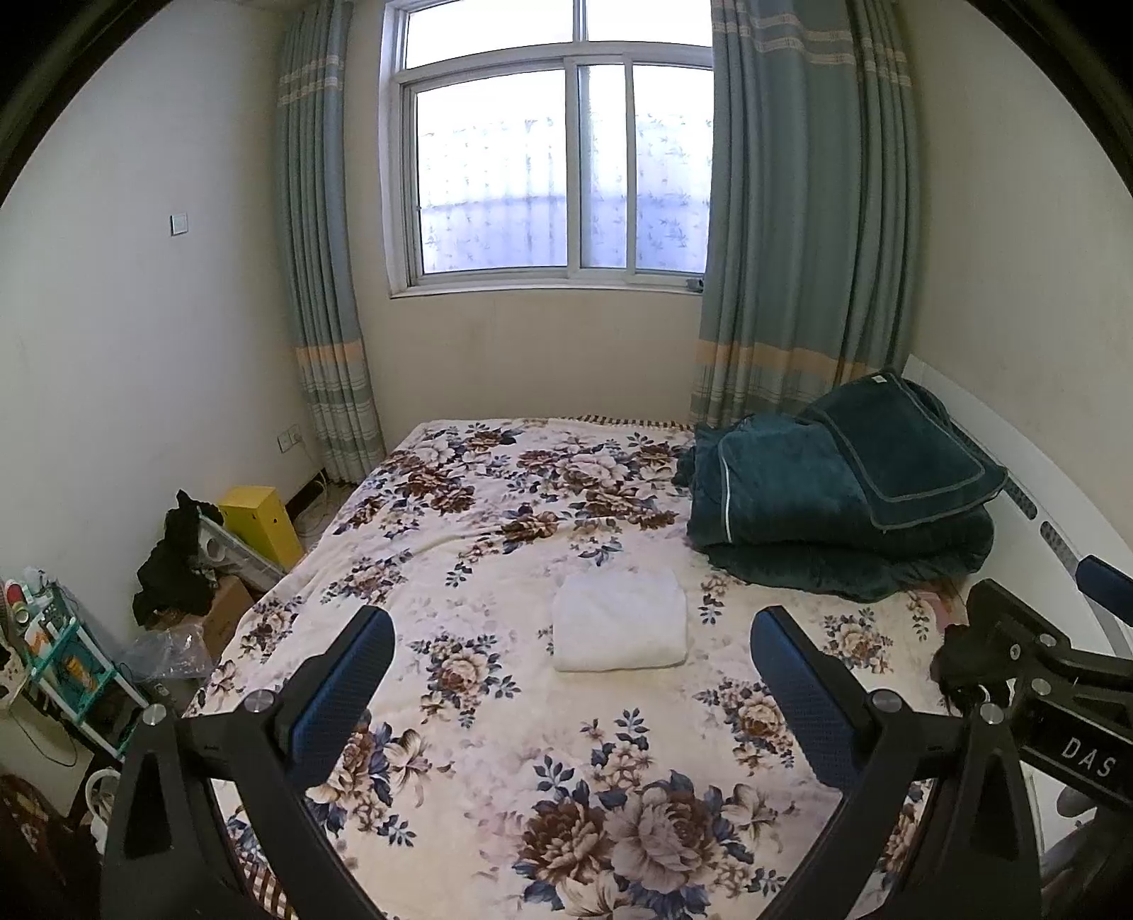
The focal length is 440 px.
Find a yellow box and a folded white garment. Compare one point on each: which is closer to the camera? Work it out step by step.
Yellow box: pixel (263, 521), depth ≈ 126.9 cm
Folded white garment: pixel (620, 630), depth ≈ 67.8 cm
Comparison: 67.8 < 126.9
Closer: folded white garment
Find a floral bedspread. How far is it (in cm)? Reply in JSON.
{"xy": [496, 538], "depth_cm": 93.9}
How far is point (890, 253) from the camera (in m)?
1.003
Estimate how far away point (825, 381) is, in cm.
132.0
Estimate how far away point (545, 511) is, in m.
1.024
